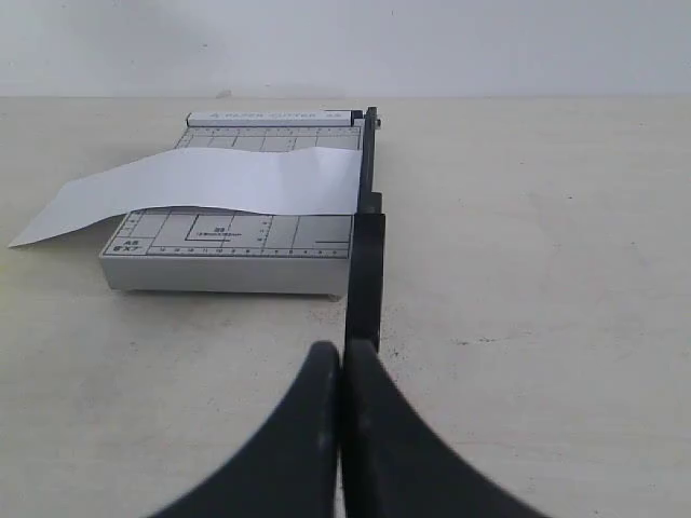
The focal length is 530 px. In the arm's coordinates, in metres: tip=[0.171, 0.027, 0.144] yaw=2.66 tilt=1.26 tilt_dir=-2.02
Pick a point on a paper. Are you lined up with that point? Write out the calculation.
Paper: at (310, 180)
Going straight down, the gripper lands: below the picture
Gap right in the picture ≈ -0.034 m
Gap up in the picture ≈ 0.300 m
Picture right, in the arm's axes = (cos(yaw), sin(yaw)) = (cos(2.66), sin(2.66)) = (-0.886, 0.463)
Picture up, in the arm's axes = (-sin(yaw), cos(yaw)) = (-0.463, -0.886)
Move = gap right · picture right + gap up · picture up = -0.034 · (-0.886, 0.463) + 0.300 · (-0.463, -0.886) = (-0.109, -0.282) m
Goal = tip + move = (0.171, 0.027) + (-0.109, -0.282) = (0.062, -0.255) m
Length of the move = √((-0.109)² + (-0.282)²) = 0.302 m
Lined up (within 0.02 m)? 0.302 ≥ 0.02, so no
